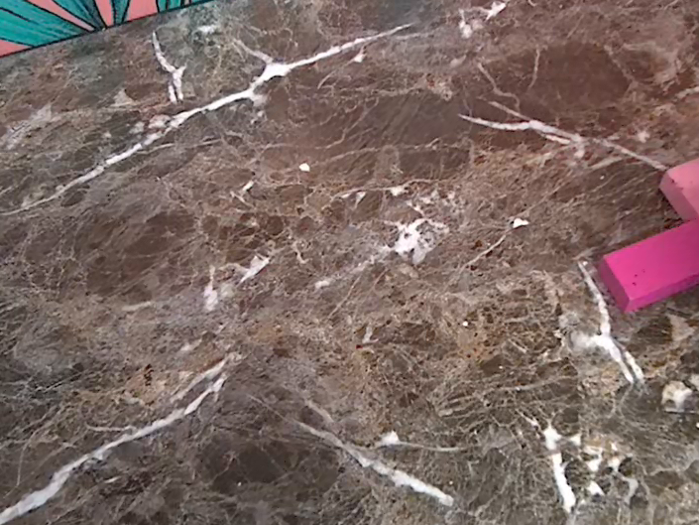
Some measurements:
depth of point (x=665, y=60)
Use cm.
43.9 cm
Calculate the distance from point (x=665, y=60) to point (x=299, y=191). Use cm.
25.7 cm
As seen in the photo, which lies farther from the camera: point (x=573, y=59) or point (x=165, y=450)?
point (x=573, y=59)
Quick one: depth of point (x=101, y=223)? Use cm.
41.7 cm
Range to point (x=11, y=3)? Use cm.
51.5 cm
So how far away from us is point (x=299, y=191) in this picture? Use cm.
41.4 cm
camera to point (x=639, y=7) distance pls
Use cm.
46.7 cm
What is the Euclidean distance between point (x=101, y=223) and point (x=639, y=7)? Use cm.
38.6 cm
